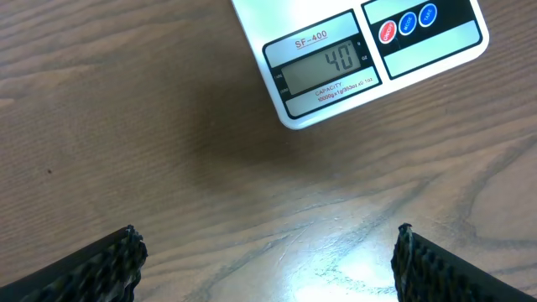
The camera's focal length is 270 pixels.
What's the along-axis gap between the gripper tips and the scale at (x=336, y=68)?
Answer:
around 12.1 centimetres
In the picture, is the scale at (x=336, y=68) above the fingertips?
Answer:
yes
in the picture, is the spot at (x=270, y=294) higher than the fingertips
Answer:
no
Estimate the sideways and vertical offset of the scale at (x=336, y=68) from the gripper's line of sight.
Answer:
right 4.5 centimetres, up 4.1 centimetres
